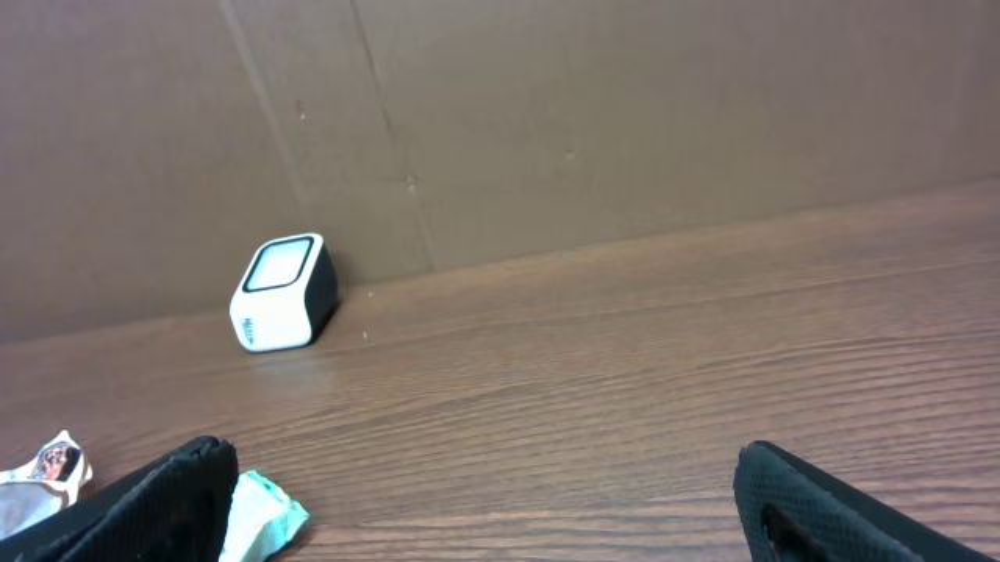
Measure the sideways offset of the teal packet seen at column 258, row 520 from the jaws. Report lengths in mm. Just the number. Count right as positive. -143
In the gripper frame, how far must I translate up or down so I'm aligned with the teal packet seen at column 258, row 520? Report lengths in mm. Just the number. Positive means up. -186
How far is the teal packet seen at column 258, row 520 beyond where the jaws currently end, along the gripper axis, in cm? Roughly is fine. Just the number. 14
